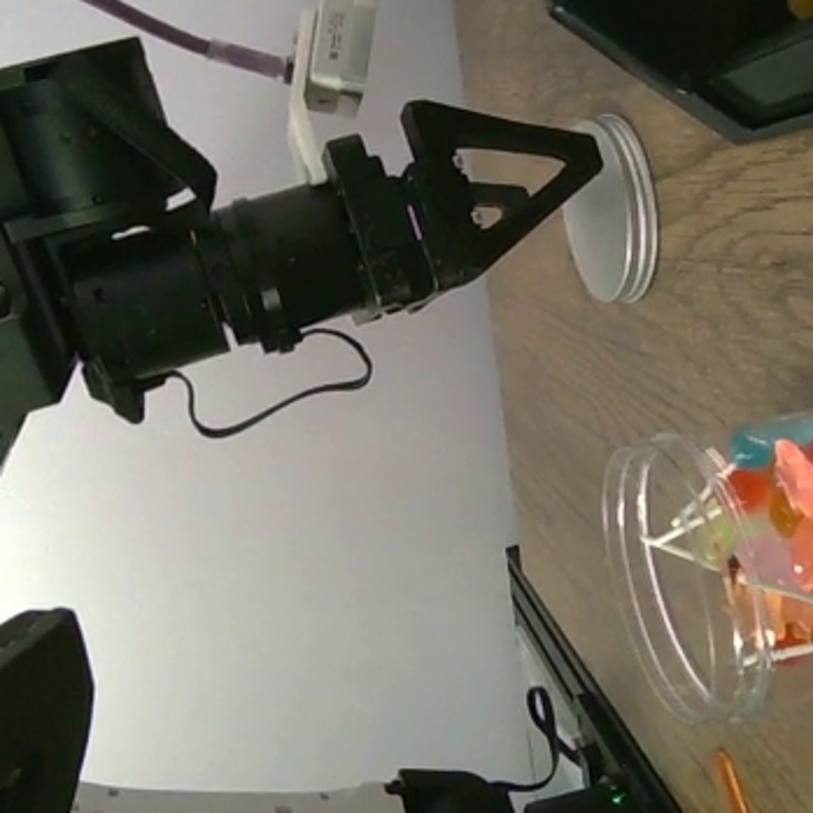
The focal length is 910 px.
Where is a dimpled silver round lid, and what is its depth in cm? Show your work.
Location: (616, 215)
Opposite edges: (611, 115), (611, 301)
Span in the image = 301 - 115 = 186 px
Actual span ≈ 8.5 cm
Distance from the camera = focal length * actual span / span in the image = 910 * 8.5 / 186 = 41.6 cm
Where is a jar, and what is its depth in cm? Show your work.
Location: (748, 541)
Opposite edges: (728, 437), (809, 668)
Span in the image = sqrt((809 - 728)^2 + (668 - 437)^2) = 245 px
Actual span ≈ 7.1 cm
Distance from the camera = focal length * actual span / span in the image = 910 * 7.1 / 245 = 26.4 cm
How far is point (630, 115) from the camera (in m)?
0.384
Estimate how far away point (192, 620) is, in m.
0.754
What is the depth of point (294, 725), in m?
0.793
